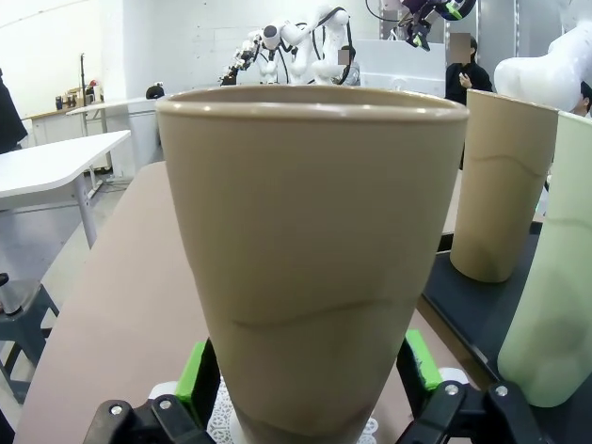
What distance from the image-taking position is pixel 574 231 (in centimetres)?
11.7

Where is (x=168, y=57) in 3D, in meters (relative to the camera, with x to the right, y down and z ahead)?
(-1.782, -2.298, 4.173)

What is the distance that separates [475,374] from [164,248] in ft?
0.951

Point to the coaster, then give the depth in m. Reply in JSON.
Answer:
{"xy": [222, 425], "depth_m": 0.154}

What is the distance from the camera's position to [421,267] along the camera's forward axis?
8.3 centimetres

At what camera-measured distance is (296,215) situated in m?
0.065

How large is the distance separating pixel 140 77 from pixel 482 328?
413.5cm

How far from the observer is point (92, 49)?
3374 mm

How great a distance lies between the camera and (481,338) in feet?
0.677

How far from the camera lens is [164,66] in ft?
13.774

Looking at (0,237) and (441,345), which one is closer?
(441,345)

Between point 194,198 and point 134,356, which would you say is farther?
point 134,356

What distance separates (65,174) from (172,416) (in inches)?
29.04

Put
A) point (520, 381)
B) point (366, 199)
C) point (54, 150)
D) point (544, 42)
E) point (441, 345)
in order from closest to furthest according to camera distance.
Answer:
point (366, 199) → point (520, 381) → point (441, 345) → point (54, 150) → point (544, 42)

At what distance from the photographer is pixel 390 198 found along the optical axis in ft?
0.213

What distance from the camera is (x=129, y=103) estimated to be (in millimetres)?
2772

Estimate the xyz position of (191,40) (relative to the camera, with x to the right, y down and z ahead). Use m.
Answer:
(-1.460, -2.546, 4.187)

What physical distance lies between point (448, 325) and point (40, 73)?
500.0 centimetres
